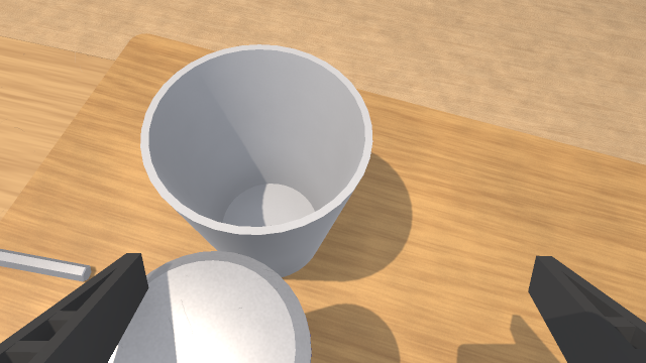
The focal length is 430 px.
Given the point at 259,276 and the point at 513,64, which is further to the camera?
the point at 513,64

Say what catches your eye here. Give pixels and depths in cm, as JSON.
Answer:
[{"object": "cup", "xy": [258, 150], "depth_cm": 24.5}]

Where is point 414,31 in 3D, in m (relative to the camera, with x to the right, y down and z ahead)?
(0.334, -0.547, 1.563)

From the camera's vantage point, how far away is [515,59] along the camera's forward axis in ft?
5.014

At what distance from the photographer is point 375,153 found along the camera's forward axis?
29.3cm

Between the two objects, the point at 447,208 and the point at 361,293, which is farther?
the point at 447,208

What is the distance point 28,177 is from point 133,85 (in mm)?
92

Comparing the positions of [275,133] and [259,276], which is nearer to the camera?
[259,276]

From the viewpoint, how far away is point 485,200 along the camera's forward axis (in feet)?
0.924

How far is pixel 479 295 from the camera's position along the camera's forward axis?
25.1 cm

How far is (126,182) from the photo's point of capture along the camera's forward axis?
0.271m

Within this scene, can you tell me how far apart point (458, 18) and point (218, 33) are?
889 millimetres

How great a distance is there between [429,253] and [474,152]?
0.279ft

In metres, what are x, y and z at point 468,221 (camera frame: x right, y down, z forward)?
(0.093, 0.025, 0.274)

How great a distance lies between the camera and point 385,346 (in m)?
0.234

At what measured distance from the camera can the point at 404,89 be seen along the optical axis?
1.429 meters

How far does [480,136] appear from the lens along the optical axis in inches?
12.06

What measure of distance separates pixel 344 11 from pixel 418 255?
1492 millimetres
